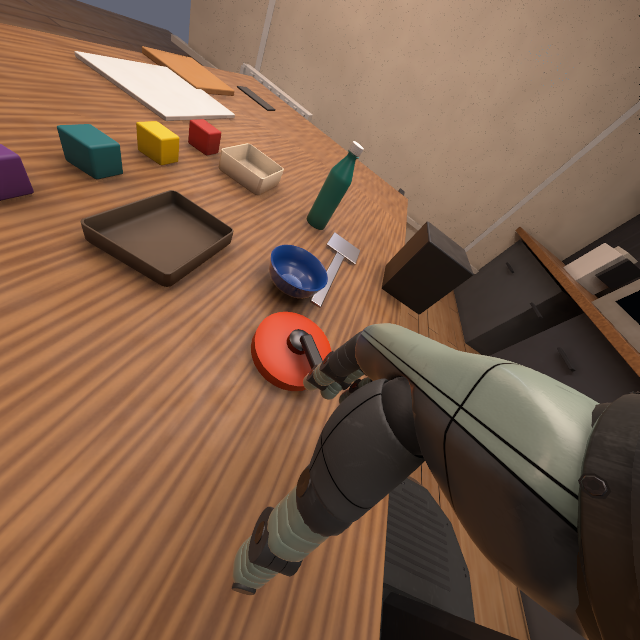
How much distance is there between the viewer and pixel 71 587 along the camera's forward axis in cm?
16.1

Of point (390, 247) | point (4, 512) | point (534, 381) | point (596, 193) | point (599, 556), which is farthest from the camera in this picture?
point (596, 193)

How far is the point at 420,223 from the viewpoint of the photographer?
2.639 m

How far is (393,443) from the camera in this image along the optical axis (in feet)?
0.264

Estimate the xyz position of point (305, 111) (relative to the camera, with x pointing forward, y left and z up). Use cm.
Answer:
(216.9, 13.6, 195.3)

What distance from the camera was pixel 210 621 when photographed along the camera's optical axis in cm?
18.2

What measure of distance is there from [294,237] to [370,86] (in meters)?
2.456

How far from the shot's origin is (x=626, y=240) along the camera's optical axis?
2047 millimetres

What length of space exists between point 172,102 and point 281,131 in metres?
0.440

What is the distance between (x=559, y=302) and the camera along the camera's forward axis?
1.813 meters

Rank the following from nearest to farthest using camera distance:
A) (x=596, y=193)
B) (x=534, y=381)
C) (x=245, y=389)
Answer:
(x=534, y=381) → (x=245, y=389) → (x=596, y=193)

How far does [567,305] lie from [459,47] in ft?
7.077

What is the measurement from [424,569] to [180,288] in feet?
3.482

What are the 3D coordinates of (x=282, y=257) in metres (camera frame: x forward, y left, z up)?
(0.434, 0.070, 0.117)

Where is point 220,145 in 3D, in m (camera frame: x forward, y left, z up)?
(0.618, 0.265, 0.465)

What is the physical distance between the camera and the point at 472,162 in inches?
85.72

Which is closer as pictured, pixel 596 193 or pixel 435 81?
pixel 435 81

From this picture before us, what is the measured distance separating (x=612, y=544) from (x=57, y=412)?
32.8cm

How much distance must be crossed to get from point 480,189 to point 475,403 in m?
3.009

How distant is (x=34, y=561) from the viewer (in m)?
0.160

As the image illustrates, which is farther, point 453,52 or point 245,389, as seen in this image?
point 453,52

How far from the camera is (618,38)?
5.128ft

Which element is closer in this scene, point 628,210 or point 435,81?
point 435,81
